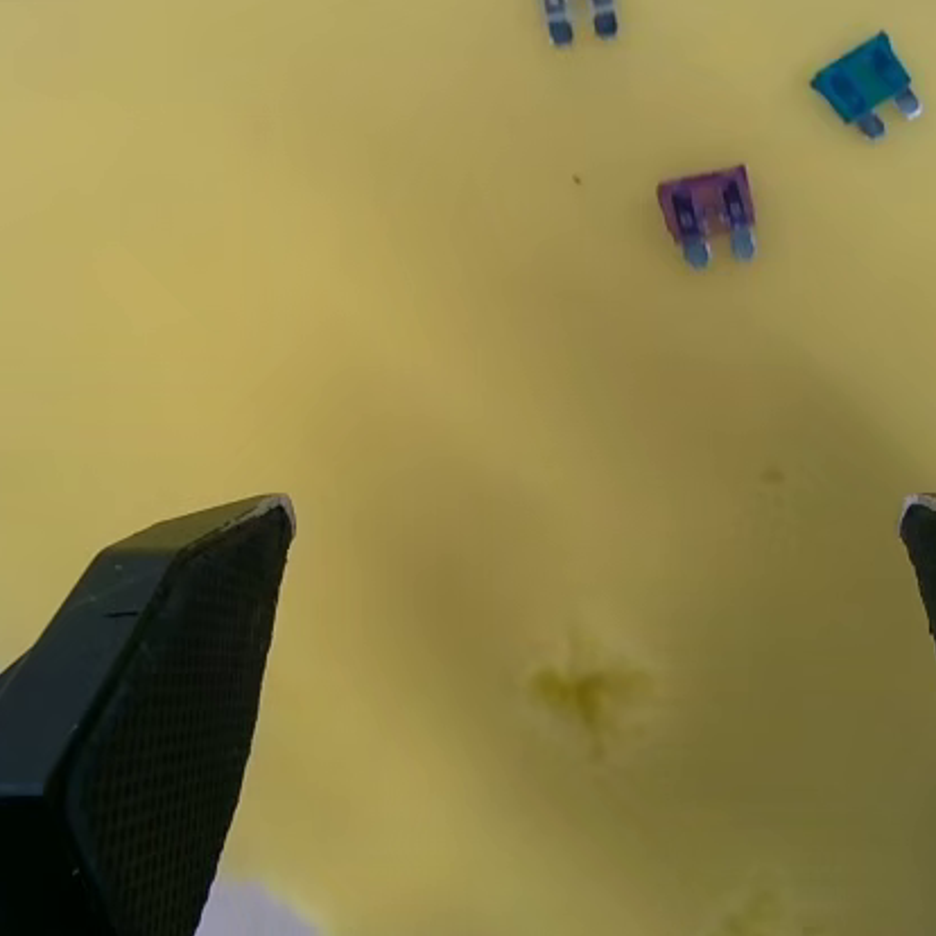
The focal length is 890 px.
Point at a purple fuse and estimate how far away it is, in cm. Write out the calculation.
Position in the image: (702, 206)
Edges: (669, 228), (753, 210)
Size in pixels = √((753 − 669)² + (228 − 210)²) = 86 px
Real size ≈ 1.7 cm
Distance from the camera = focal length × real size / size in pixels = 890 × 1.7 / 86 = 17.6 cm
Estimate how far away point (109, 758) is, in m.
0.060
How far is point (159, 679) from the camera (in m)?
0.067
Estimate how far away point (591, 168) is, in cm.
18.0
